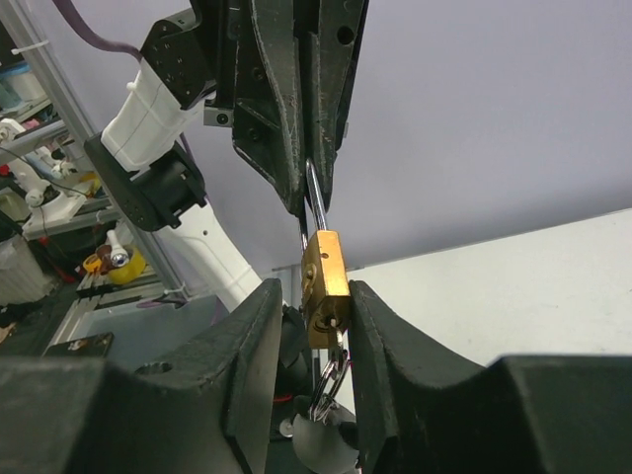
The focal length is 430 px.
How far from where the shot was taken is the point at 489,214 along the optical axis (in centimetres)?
86.4

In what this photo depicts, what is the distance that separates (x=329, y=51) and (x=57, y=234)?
4.885ft

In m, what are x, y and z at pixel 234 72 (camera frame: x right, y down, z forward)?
(-0.042, -0.085, 0.220)

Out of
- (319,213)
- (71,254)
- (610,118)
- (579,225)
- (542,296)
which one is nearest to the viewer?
(319,213)

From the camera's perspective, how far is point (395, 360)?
0.078m

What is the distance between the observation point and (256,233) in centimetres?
87.5

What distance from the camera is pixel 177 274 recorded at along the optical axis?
3.018 feet

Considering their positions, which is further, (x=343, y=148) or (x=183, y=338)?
(x=183, y=338)

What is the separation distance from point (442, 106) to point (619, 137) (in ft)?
1.144

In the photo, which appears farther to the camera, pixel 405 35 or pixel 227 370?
pixel 405 35

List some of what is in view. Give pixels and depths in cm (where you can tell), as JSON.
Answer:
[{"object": "brass padlock", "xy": [325, 281], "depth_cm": 12.3}, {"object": "key", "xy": [329, 385]}]

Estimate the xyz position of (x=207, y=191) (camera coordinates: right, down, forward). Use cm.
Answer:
(-20.3, -8.6, 81.0)

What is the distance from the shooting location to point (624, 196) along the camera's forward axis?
2.794ft

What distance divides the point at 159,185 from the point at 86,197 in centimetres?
101.5

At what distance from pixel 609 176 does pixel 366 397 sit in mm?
937

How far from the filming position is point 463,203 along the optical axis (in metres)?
0.847

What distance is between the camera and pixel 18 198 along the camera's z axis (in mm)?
2165

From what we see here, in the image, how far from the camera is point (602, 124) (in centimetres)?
76.0
